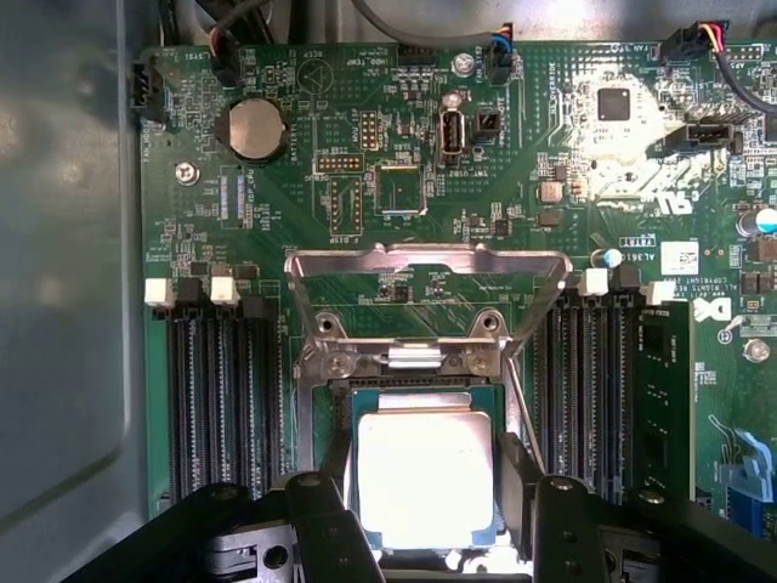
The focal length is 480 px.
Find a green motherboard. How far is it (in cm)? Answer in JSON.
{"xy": [546, 147], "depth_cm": 16.4}
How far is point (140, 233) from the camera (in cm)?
16.3
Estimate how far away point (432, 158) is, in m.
0.16
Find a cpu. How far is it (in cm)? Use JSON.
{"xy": [424, 477], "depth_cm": 13.3}
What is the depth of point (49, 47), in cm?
12.3
